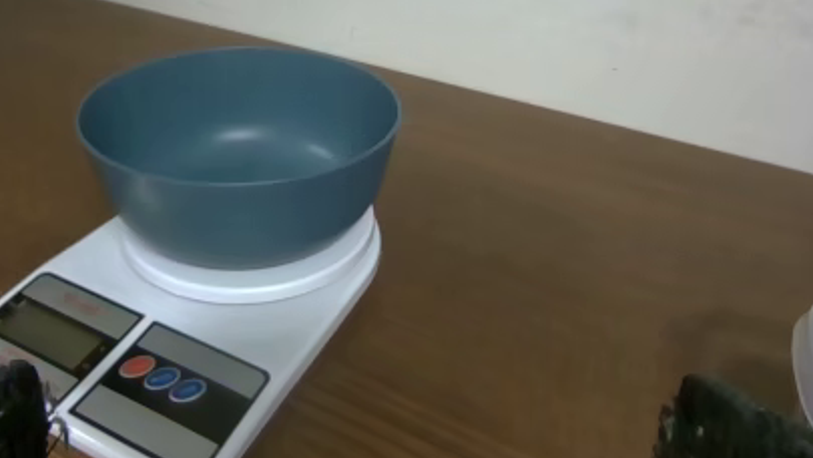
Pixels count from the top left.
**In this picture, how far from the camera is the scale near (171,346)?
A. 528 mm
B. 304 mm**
B

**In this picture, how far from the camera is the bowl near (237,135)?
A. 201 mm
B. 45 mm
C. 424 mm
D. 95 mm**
C

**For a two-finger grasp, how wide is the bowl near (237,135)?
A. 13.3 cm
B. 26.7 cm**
A

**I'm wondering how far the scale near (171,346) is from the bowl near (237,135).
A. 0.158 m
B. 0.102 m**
A

